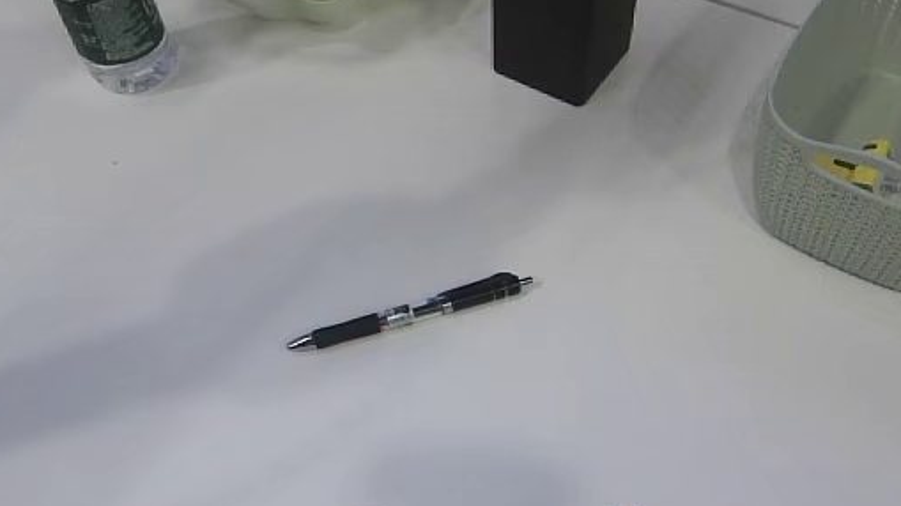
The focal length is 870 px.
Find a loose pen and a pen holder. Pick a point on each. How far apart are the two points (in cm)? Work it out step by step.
Loose pen: at (409, 312), depth: about 50.3 cm
Pen holder: at (567, 25), depth: about 54.9 cm
Gap across the image: about 20.6 cm
Depth gap = 54.9 - 50.3 = 4.6 cm
Total distance = sqrt(gap across the image^2 + depth gap^2) = sqrt(20.6^2 + 4.6^2) = 21.1 cm
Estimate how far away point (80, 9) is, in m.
0.552
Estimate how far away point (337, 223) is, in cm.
54.8
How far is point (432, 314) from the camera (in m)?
0.507
